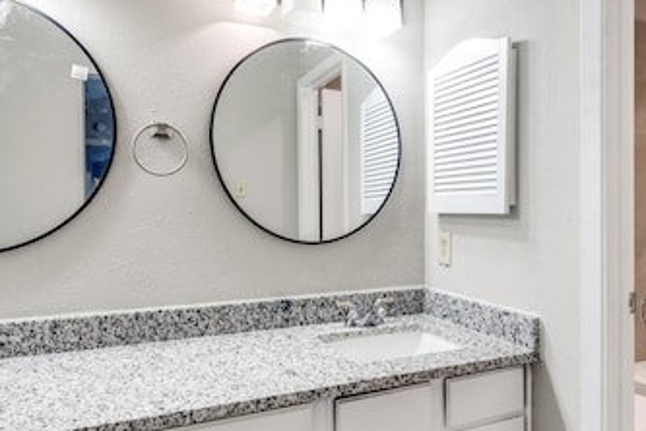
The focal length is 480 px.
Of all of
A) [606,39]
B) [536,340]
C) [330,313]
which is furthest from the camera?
[330,313]

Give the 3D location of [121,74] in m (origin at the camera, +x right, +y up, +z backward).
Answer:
(-0.63, 0.44, -1.47)

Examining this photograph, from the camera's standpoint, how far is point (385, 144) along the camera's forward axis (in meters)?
1.85

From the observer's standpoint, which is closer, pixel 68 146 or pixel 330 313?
pixel 68 146

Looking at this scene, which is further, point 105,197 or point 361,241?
point 361,241

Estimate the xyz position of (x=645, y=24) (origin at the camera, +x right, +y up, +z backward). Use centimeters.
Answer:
(170, 101, -248)

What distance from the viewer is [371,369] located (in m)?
1.26

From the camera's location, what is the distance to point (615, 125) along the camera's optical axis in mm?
1227

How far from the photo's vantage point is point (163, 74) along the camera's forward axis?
5.00ft

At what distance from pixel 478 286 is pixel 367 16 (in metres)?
1.06

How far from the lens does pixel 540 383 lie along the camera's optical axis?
1.45 metres

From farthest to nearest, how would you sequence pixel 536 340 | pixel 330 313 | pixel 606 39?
1. pixel 330 313
2. pixel 536 340
3. pixel 606 39

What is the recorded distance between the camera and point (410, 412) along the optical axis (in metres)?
1.28

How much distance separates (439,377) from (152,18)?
138cm

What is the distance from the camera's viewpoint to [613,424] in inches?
49.1

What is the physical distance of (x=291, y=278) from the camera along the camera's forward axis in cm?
172

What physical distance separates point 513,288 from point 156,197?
1.18 m

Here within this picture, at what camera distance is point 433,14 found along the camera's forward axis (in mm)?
1862

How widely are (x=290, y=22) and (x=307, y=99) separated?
280mm

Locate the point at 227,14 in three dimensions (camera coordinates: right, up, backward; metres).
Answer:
(-0.32, 0.68, -1.60)

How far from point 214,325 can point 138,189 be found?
19.8 inches

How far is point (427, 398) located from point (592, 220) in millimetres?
644
